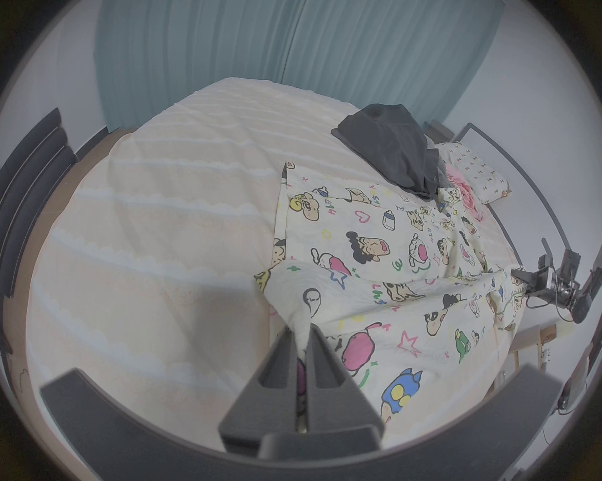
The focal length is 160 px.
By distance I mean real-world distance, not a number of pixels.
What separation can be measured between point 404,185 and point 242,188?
0.330 m

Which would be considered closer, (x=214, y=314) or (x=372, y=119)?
(x=214, y=314)

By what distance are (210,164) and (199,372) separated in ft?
0.780

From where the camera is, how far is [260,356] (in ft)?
0.336

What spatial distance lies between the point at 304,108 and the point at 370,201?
1.559ft

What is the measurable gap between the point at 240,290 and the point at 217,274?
24 millimetres

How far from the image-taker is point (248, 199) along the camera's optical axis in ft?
0.593

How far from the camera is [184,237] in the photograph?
0.446ft

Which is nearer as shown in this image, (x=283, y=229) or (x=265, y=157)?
(x=283, y=229)

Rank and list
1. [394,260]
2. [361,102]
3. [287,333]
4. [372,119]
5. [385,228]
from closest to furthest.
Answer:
1. [287,333]
2. [394,260]
3. [385,228]
4. [372,119]
5. [361,102]

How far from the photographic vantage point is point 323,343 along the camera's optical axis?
0.068 m

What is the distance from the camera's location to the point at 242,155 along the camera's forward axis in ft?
0.738

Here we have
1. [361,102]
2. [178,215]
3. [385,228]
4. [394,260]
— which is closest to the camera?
[178,215]

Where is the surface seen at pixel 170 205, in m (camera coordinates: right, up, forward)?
(-0.144, 0.039, 0.150)

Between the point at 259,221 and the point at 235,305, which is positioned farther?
the point at 259,221

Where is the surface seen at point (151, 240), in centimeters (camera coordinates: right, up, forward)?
(-14.5, 0.0, 12.4)

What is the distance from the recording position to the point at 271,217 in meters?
0.175

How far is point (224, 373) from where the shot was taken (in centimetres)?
8.9

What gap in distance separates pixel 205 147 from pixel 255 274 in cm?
23.0

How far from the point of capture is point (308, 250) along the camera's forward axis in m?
0.159

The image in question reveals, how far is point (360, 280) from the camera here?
0.475 feet

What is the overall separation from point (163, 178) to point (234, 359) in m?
0.223

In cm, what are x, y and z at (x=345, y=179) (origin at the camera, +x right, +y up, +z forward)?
(7.3, 9.9, 24.9)
